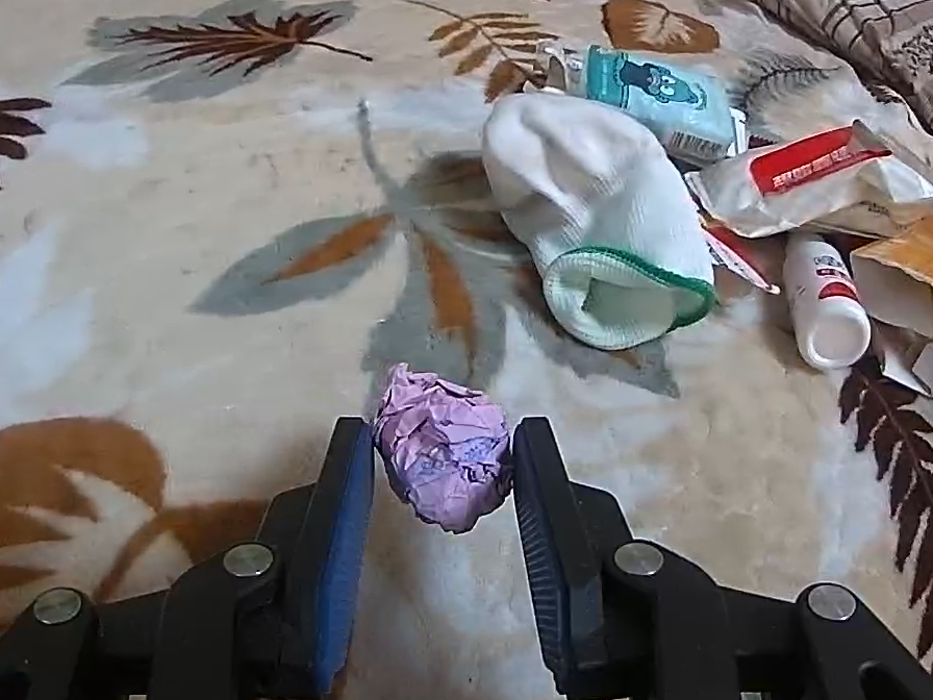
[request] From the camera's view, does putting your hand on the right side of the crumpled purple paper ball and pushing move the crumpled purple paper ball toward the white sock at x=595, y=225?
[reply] No
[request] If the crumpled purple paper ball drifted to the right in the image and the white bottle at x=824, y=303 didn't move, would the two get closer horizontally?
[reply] Yes
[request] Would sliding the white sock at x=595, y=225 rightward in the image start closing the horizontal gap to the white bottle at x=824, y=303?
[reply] Yes
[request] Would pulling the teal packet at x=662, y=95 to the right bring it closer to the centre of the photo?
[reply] No
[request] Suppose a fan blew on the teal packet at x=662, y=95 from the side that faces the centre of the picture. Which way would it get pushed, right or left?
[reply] Right
